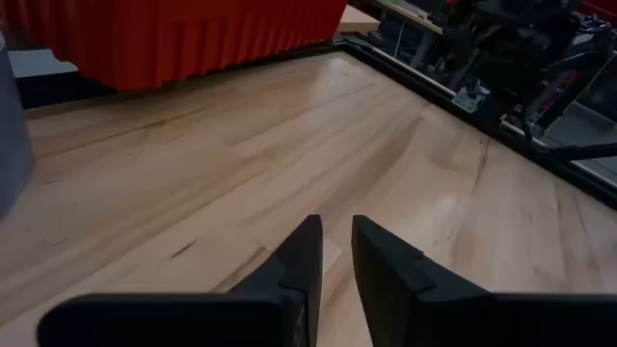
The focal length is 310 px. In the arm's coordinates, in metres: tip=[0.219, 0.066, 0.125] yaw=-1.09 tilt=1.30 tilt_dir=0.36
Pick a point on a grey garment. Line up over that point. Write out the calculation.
Grey garment: at (15, 147)
Going straight down, the gripper lands: below the picture
Error right in the picture ≈ -0.187 m
Error up in the picture ≈ 0.105 m
Picture right, in the arm's axes = (cos(yaw), sin(yaw)) = (cos(-1.09), sin(-1.09)) = (0.462, -0.887)
Picture up, in the arm's axes = (-sin(yaw), cos(yaw)) = (0.887, 0.462)
Move = error right × picture right + error up × picture up = -0.187 × (0.462, -0.887) + 0.105 × (0.887, 0.462) = (0.007, 0.214) m
Goal = tip + move = (0.219, 0.066) + (0.007, 0.214) = (0.226, 0.280) m
Distance to move = √(0.007² + 0.214²) = 0.214 m
Lined up already (within 0.02 m)? 0.214 ≥ 0.02, so no
